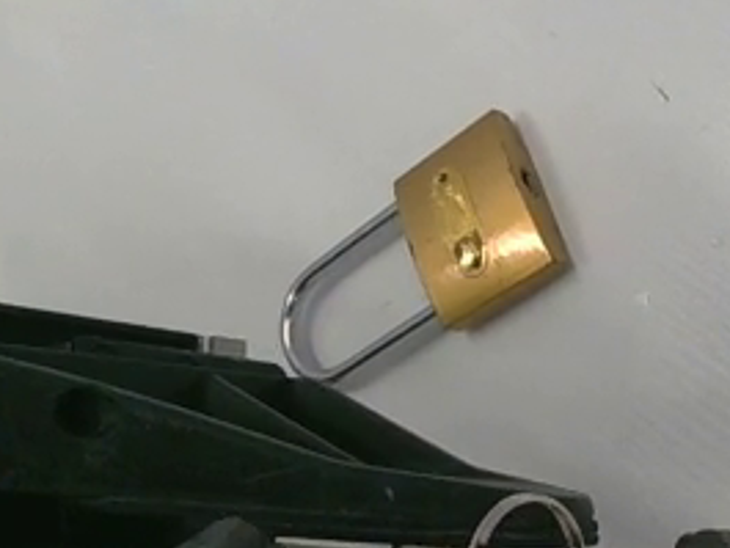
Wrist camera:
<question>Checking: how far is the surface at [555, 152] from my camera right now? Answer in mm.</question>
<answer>About 343 millimetres.</answer>
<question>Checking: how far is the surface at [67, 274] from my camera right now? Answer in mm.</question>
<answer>About 508 millimetres.</answer>
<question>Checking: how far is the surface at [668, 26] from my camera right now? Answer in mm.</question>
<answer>About 323 millimetres.</answer>
